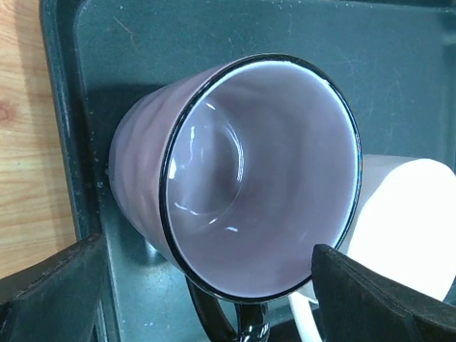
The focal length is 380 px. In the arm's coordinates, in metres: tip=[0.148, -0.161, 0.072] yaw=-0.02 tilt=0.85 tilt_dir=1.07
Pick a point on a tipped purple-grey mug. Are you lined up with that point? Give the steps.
Tipped purple-grey mug: pixel (252, 181)
Going straight down, the gripper lands at: (152, 220)
Offset right in the picture ~ 0.049 m
Offset up in the picture ~ 0.022 m
Picture right, in the arm's axes = (cos(yaw), sin(yaw)) = (cos(-0.02), sin(-0.02)) = (1.000, -0.020)
Picture up, in the arm's axes = (-sin(yaw), cos(yaw)) = (0.020, 1.000)
Move = offset right * picture right + offset up * picture up = 0.049 * (1.000, -0.020) + 0.022 * (0.020, 1.000) = (0.049, 0.021) m
Target = tip + move = (0.148, -0.161) + (0.049, 0.021) = (0.197, -0.140) m
Length of the move = sqrt(0.049**2 + 0.021**2) = 0.053 m
Lined up (within 0.02 m)? 0.053 >= 0.02, so no
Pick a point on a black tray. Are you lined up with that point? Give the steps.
Black tray: pixel (396, 46)
Going straight down, the gripper lands at: (152, 220)
Offset right in the picture ~ 0.183 m
Offset up in the picture ~ 0.117 m
Picture right, in the arm's axes = (cos(yaw), sin(yaw)) = (cos(-0.02), sin(-0.02)) = (1.000, -0.020)
Picture up, in the arm's axes = (-sin(yaw), cos(yaw)) = (0.020, 1.000)
Move = offset right * picture right + offset up * picture up = 0.183 * (1.000, -0.020) + 0.117 * (0.020, 1.000) = (0.185, 0.113) m
Target = tip + move = (0.148, -0.161) + (0.185, 0.113) = (0.333, -0.048) m
Length of the move = sqrt(0.185**2 + 0.113**2) = 0.217 m
Lined up (within 0.02 m)? 0.217 >= 0.02, so no
